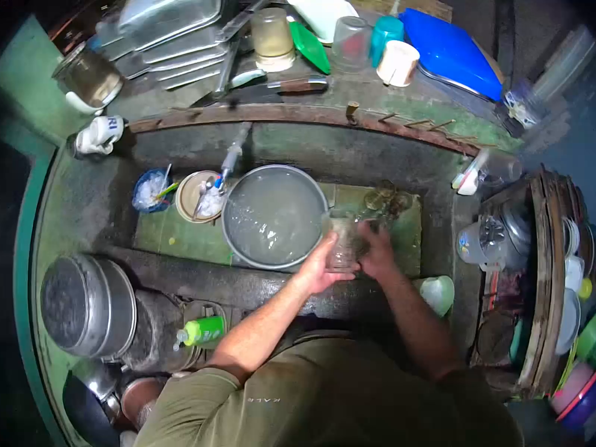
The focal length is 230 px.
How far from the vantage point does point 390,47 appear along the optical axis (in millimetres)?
340

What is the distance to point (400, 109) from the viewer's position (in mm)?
478

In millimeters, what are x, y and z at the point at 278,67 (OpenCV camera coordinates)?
(-45, -344, 416)

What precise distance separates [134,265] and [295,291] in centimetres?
70.2

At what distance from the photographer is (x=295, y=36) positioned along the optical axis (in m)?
0.34

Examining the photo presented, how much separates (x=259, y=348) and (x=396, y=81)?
617 mm

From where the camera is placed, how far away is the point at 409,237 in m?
0.93

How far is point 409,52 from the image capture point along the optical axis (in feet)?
1.12

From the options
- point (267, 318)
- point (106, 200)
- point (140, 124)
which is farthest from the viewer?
point (106, 200)

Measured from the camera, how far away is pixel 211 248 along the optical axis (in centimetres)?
96.3

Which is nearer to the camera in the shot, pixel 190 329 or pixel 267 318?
pixel 267 318

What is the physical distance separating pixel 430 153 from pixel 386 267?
1.512 feet

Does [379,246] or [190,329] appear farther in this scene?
[190,329]

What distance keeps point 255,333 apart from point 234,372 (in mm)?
95

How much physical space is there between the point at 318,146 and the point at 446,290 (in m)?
0.63

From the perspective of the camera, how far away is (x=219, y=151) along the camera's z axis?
2.533ft

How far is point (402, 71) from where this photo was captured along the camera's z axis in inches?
14.82

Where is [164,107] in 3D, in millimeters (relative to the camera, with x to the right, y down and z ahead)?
(-384, -338, 516)

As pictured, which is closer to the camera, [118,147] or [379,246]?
[379,246]

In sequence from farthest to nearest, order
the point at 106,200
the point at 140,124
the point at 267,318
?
1. the point at 106,200
2. the point at 140,124
3. the point at 267,318

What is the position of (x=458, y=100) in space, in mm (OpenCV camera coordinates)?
(403, -323, 415)

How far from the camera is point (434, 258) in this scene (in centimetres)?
78.2

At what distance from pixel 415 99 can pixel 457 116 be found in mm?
132
